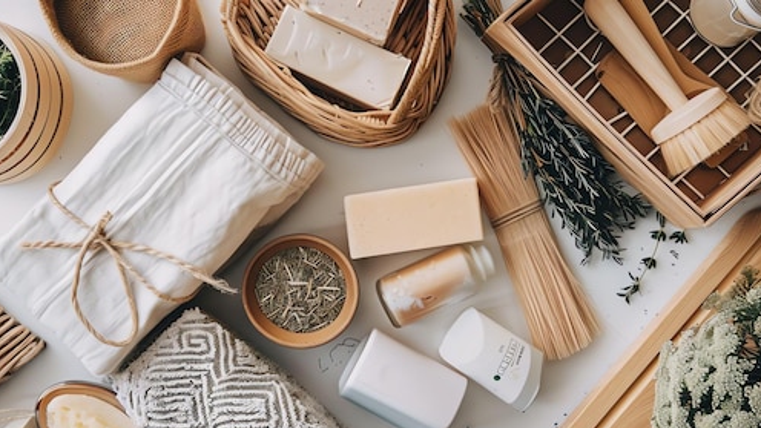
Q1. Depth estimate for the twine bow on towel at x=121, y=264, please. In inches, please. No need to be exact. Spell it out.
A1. thirty-two inches

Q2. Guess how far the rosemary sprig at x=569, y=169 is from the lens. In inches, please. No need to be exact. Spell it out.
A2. thirty-four inches

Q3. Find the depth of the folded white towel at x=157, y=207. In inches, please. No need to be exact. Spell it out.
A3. thirty-two inches

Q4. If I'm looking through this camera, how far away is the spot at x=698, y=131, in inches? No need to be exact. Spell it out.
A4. thirty-two inches

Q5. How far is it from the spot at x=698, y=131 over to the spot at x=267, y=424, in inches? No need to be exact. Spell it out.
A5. thirteen inches

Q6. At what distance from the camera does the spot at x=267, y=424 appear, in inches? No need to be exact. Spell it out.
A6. thirty-three inches

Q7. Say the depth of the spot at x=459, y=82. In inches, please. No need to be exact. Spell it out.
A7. thirty-five inches

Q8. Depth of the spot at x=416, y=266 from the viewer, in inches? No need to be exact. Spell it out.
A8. thirty-four inches

